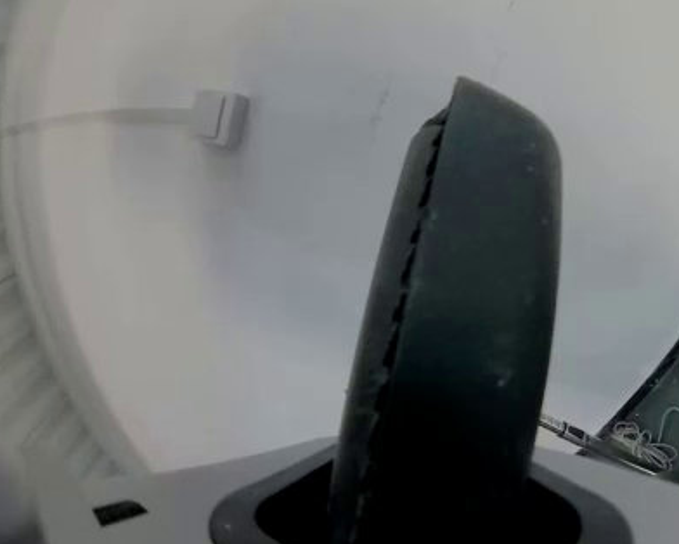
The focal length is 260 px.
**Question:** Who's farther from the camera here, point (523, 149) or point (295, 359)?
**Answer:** point (295, 359)

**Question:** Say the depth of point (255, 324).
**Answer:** 631 mm

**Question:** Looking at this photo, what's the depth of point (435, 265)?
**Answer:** 64 mm

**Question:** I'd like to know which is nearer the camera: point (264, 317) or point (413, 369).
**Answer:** point (413, 369)

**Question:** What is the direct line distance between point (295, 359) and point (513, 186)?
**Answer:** 650 mm

